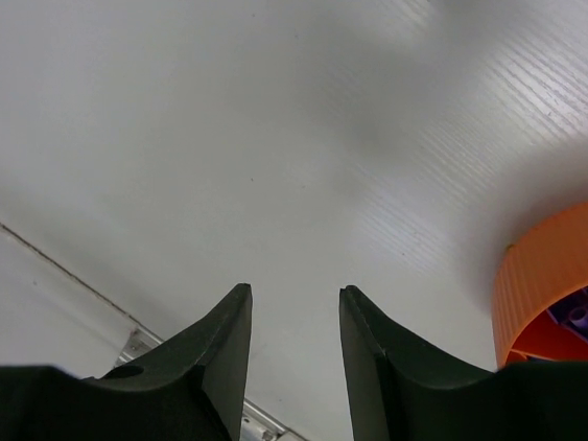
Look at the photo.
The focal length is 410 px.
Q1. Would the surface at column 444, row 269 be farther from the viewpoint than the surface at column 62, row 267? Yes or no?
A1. no

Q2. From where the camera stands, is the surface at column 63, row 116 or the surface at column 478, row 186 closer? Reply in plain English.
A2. the surface at column 478, row 186

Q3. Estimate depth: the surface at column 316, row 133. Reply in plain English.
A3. Roughly 287 mm from the viewpoint.

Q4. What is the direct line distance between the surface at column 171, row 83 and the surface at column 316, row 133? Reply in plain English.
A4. Roughly 113 mm in a straight line.

